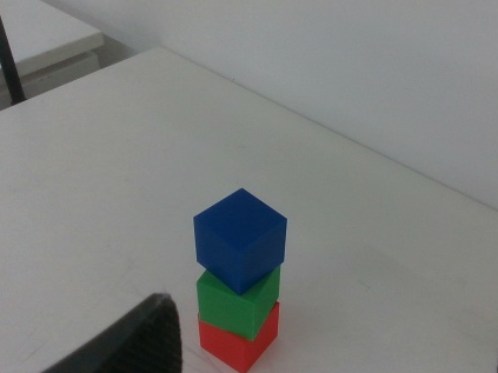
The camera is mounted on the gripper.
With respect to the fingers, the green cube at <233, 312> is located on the left.
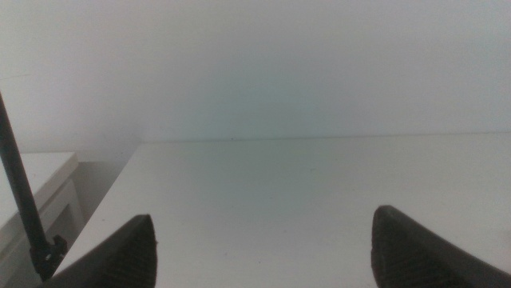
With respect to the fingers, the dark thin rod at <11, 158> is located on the left.
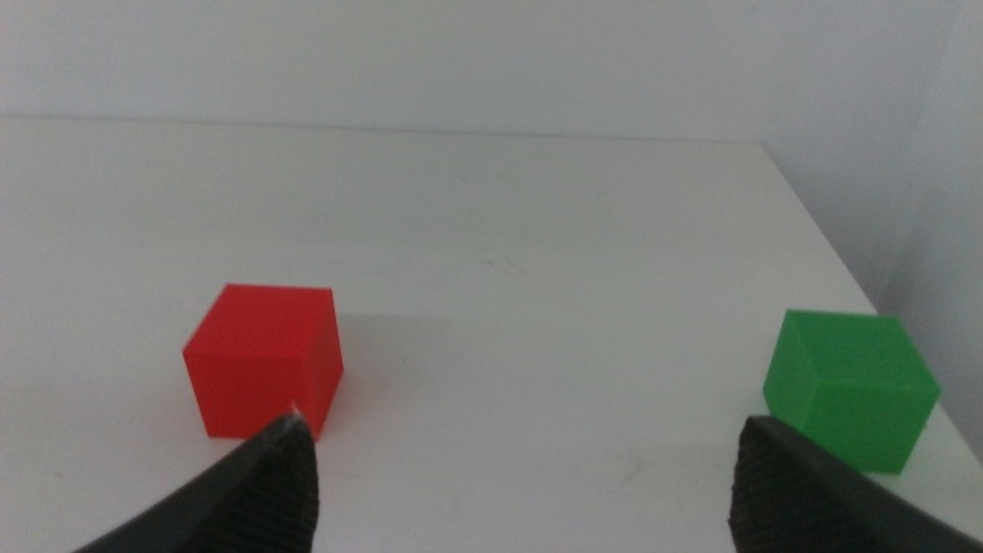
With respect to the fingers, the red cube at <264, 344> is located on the left.
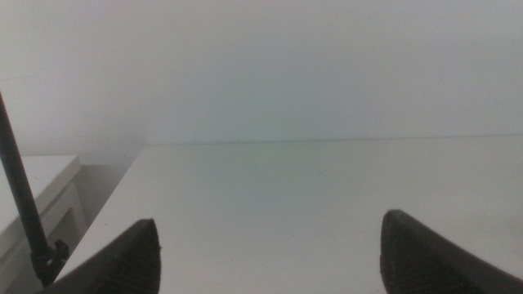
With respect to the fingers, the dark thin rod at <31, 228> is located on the left.
